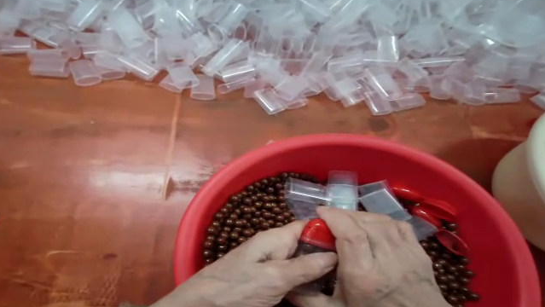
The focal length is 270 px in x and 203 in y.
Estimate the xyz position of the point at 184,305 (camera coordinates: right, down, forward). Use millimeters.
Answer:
(-52, 120, 142)

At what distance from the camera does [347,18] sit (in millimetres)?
519

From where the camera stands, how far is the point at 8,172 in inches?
12.82

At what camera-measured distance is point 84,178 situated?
34.3 centimetres

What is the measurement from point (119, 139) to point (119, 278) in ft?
0.818

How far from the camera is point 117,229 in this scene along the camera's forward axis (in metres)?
0.313

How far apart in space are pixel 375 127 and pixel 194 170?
1.013 feet

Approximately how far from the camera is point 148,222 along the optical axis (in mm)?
325

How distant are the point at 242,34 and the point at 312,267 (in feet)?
1.551

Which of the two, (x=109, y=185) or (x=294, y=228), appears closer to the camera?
(x=294, y=228)

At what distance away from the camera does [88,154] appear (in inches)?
14.27

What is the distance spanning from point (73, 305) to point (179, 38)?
0.516 m

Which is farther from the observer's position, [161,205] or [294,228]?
[161,205]

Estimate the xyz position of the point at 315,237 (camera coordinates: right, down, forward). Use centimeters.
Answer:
(3.1, 8.1, 19.4)

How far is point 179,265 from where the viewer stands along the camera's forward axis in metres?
0.210

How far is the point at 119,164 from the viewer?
14.32 inches

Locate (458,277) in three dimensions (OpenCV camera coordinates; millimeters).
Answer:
(196, 175, 297)

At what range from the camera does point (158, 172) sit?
1.212ft

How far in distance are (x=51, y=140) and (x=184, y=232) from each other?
298 mm

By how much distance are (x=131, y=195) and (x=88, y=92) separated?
235 millimetres
